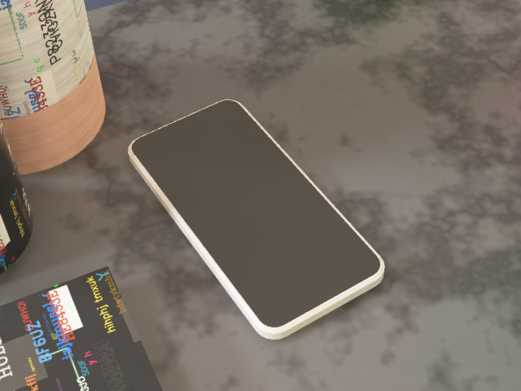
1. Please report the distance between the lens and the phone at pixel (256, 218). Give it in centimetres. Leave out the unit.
43.4
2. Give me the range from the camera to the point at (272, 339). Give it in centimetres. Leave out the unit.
39.7
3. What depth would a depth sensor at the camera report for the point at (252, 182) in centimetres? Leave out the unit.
44.9
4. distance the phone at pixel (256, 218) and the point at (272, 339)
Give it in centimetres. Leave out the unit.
6.4
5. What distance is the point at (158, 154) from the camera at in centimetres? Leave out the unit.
46.3
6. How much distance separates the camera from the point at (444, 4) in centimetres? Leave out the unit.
55.1
